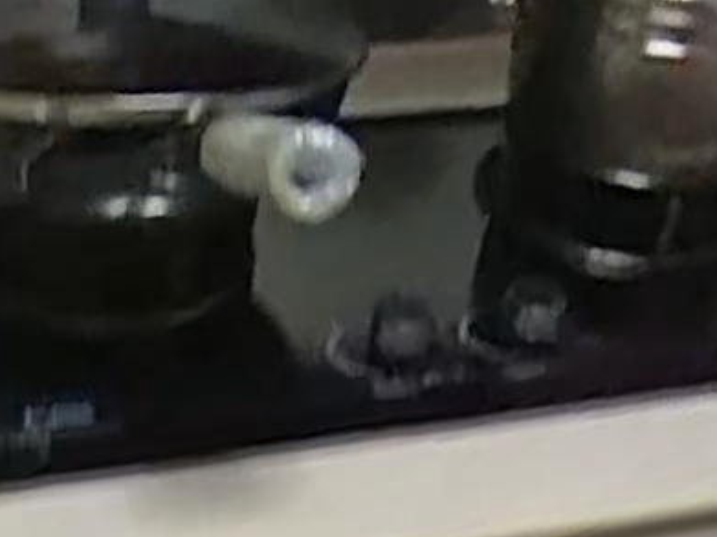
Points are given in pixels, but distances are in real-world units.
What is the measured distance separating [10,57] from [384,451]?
0.365m

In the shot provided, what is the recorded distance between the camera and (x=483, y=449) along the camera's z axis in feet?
2.859

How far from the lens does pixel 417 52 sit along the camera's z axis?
1238 mm

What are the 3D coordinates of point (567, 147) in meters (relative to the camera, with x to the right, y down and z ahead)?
(0.140, -0.082, 0.992)

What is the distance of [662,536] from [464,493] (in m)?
0.129

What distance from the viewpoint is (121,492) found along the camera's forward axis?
0.800 metres

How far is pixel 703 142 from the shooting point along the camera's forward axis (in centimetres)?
101.1

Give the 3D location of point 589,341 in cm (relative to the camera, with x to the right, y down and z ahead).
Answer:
(16.7, 5.3, 107.8)

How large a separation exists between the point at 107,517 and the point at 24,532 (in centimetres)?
4.7

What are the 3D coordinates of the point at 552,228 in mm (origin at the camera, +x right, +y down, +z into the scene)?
(132, -28, 1010)

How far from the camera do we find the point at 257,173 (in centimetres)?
72.6

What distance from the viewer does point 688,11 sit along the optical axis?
962 mm

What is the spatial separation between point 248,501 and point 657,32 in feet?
1.382

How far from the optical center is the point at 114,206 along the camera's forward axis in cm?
84.8

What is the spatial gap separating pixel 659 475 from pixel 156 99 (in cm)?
36.8

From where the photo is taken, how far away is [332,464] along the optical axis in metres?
0.839

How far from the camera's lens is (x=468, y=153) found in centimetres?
135.0
